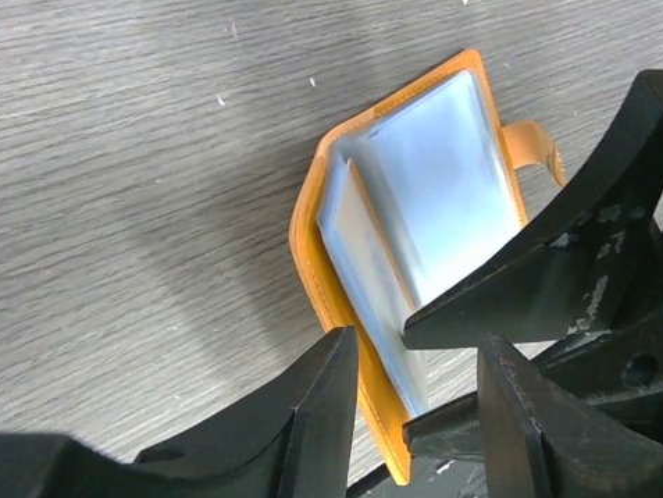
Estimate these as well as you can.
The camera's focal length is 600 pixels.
1. Need the closer of point (537,436) and point (388,420) to the camera. Tell me briefly.
Point (537,436), by the look of it.
2. If you measured straight from point (334,422) to point (498,46) with a ruler, what would you get? A rough figure will do. Tell me briefly.
About 21 cm apart.
3. Camera-to-point (498,46) range? A rough figure will do. Tell me briefly.
That's 26 cm.
4. Can you tell how far point (334,422) is from the camera? A rough figure will do. Tell me briefly.
Estimated at 11 cm.
5. Estimate how far point (537,436) lies from point (28,59) in the physical scene. A rough figure will do. Tell me briefly.
I'd say 17 cm.
6. Let me check the distance from point (284,324) to point (553,111). A rough figure will do. Tell me briefly.
Looks like 17 cm.
7. Quick sanity check: point (284,324) more than 10 cm out from the camera? True or false?
true
8. Please report how much more distance separates the camera from point (553,111) than from point (28,59). A rough figure will do. Tell me briefly.
I'd say 11 cm.
